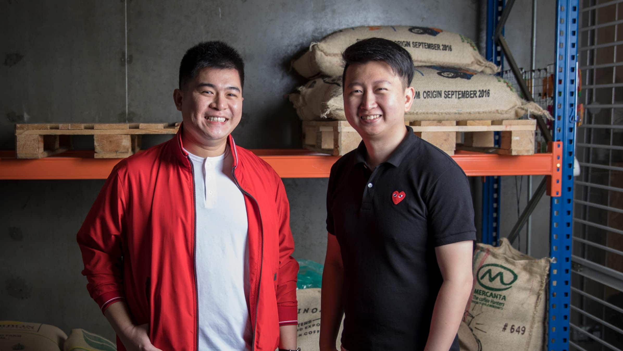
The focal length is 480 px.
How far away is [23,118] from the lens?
392 cm

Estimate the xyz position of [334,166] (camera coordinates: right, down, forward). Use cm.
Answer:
(10, -4, 214)

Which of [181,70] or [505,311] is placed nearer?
[181,70]

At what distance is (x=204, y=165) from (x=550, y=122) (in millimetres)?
2988

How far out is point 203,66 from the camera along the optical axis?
1.97 metres

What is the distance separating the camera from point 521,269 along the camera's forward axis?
10.9 feet

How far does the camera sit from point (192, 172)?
1943 mm

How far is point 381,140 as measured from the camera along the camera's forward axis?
5.98 feet

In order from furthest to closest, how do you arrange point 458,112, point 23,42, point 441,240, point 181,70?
point 23,42 > point 458,112 > point 181,70 > point 441,240

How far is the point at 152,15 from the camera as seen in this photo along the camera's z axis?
3996mm

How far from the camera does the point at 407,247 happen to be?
171 cm

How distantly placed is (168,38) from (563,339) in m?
3.77

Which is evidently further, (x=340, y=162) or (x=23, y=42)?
(x=23, y=42)

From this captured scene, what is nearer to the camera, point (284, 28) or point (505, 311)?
point (505, 311)

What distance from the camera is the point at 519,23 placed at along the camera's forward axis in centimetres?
440

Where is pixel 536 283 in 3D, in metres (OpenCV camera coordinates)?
(1.53, 0.73, 3.28)

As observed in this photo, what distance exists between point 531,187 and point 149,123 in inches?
137

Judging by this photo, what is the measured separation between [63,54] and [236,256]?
116 inches

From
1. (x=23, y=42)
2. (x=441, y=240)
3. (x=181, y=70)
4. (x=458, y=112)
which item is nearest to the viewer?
(x=441, y=240)

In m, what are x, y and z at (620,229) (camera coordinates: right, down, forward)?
(2.60, 0.45, 4.07)

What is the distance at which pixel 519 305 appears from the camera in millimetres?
3303

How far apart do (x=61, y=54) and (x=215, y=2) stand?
1316 millimetres

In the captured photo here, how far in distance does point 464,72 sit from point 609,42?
175cm
